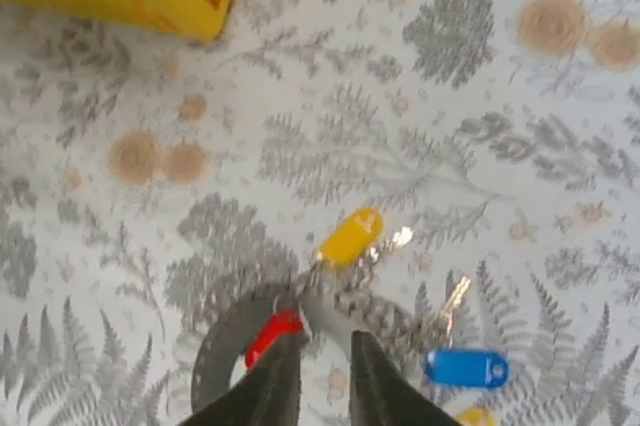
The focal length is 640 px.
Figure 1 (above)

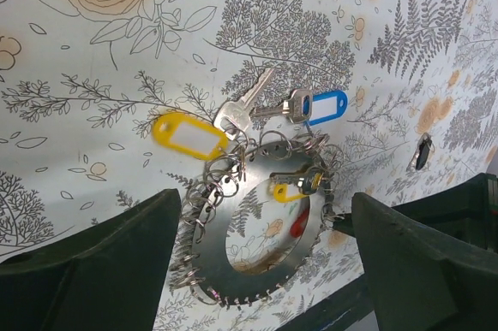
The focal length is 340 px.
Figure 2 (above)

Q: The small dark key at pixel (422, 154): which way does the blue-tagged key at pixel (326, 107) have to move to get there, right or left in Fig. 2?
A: right
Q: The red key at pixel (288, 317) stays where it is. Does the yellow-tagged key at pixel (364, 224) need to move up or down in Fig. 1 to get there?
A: down
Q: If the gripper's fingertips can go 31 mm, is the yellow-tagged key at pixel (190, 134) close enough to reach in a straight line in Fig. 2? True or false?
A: false
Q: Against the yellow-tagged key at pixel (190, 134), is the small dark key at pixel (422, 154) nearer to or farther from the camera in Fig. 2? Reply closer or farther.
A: farther
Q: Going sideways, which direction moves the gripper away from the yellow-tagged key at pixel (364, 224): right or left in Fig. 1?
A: left
